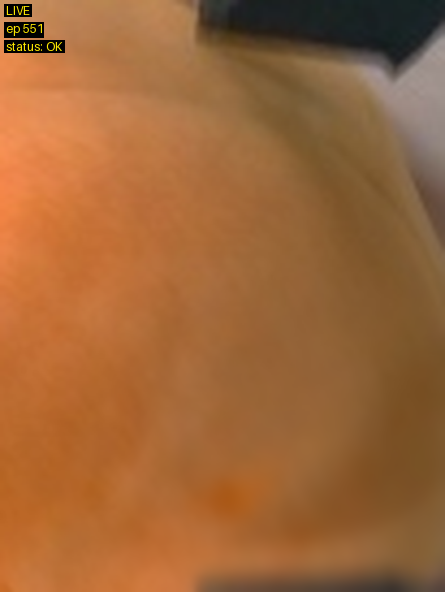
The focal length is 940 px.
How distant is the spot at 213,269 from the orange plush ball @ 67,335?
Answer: Approx. 16 millimetres
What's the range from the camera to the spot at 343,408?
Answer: Approx. 102 millimetres
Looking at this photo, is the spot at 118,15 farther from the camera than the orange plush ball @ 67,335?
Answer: Yes
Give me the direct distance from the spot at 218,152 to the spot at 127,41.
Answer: Approx. 19 millimetres
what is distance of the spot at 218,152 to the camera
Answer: Approx. 98 millimetres
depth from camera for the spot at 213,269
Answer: Approx. 94 millimetres
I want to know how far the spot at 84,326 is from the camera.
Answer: Approx. 89 millimetres
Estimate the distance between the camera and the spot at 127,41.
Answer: Approx. 107 millimetres
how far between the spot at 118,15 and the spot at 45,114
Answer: Approx. 23 millimetres
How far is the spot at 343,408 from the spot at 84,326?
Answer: Approx. 31 millimetres
